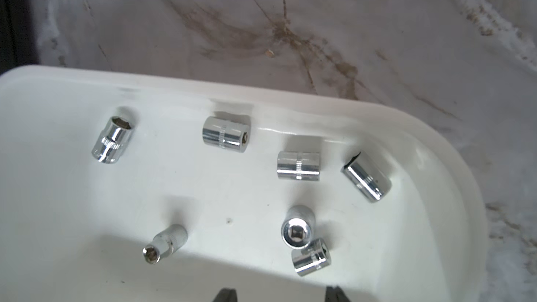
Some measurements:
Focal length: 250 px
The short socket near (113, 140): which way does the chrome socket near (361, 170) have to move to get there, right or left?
left
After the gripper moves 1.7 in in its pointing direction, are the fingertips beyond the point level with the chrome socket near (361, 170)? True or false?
false
